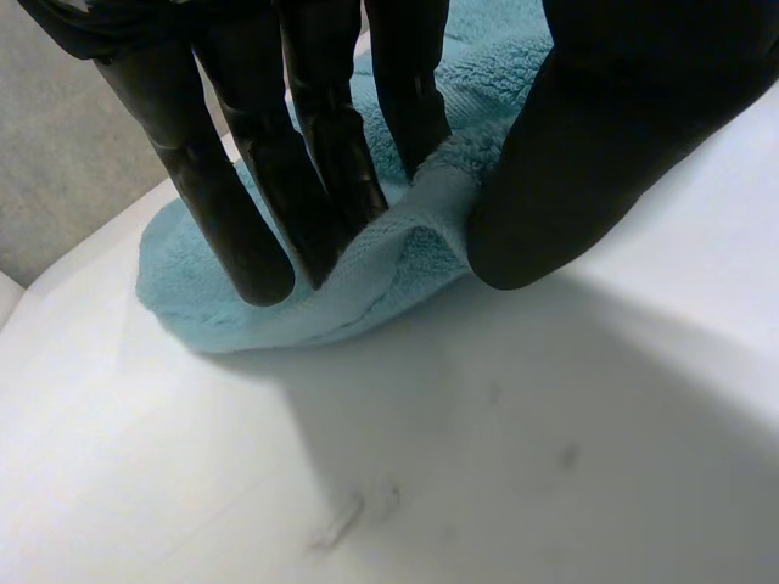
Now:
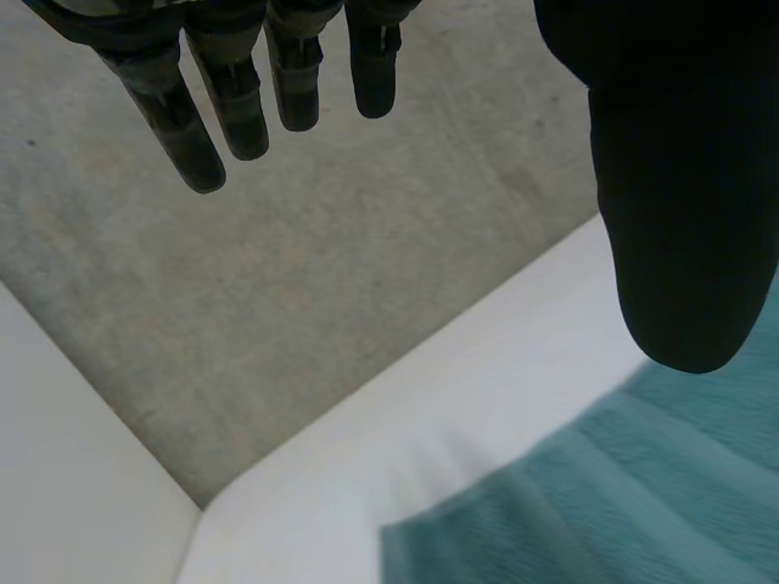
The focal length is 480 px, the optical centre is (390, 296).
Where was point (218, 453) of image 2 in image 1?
[35, 229]
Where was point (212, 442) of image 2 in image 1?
[24, 216]
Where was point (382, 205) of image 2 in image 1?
out of view
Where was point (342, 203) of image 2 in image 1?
out of view
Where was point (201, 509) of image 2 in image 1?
[24, 287]
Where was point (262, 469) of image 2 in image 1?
[90, 242]
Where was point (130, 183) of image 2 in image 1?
out of view
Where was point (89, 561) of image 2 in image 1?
out of view
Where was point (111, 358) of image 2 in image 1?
out of view
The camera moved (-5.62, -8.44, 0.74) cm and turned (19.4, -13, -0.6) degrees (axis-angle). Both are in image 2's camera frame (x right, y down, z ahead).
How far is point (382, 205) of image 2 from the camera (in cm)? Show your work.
Match in image 1: out of view, so can't triangulate
Depth by eye ≈ 62.3 cm
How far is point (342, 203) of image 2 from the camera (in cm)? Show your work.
Match in image 1: out of view, so can't triangulate
Depth by eye ≈ 61.3 cm
